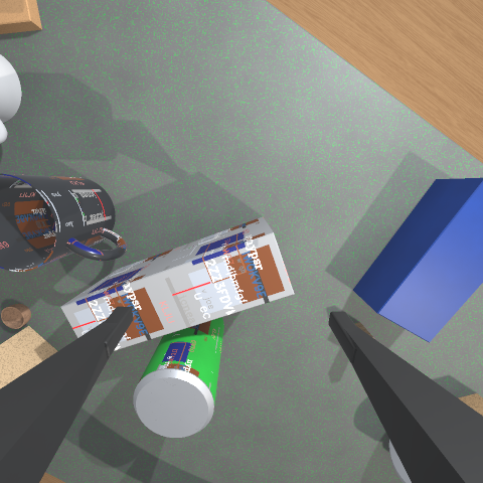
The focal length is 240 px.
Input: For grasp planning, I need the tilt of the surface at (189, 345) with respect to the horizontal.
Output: roughly 90 degrees
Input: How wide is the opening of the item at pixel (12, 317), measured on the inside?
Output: roughly 2.8 cm
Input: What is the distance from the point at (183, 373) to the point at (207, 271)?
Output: roughly 8.1 cm
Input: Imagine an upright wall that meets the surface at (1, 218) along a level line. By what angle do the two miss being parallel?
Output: roughly 0 degrees
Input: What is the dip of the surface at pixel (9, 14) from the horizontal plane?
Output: roughly 0 degrees
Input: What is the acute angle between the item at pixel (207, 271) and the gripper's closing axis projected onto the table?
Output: roughly 21 degrees
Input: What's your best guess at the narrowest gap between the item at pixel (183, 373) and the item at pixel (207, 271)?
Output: roughly 1.6 cm
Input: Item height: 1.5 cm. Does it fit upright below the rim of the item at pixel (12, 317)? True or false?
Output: false
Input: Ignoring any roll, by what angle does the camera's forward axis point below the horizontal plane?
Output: roughly 77 degrees
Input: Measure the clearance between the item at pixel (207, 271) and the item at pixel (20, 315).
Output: roughly 13.3 cm
